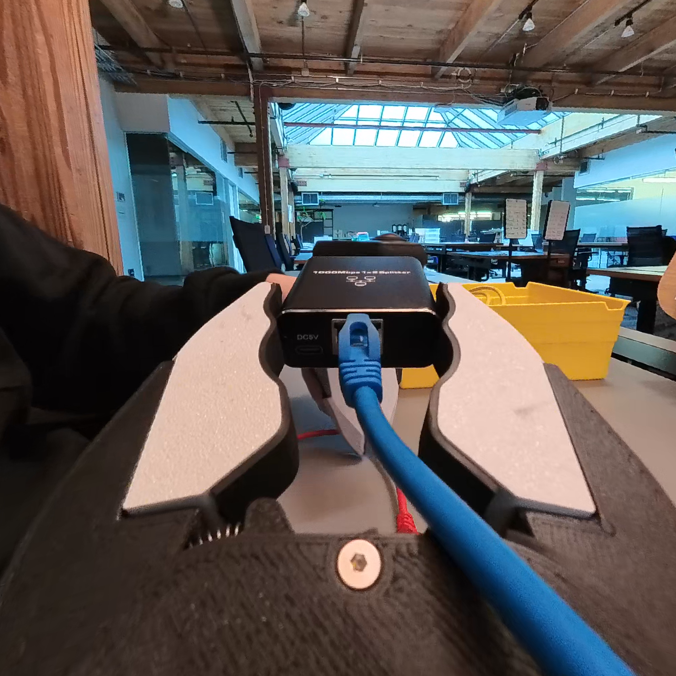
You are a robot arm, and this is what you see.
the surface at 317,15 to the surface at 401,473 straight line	5.36 m
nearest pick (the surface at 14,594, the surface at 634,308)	The surface at 14,594
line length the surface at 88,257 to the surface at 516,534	0.47 m
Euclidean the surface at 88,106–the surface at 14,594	1.02 m
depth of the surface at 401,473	0.06 m
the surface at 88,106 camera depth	0.78 m
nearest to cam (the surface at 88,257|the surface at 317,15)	The surface at 88,257
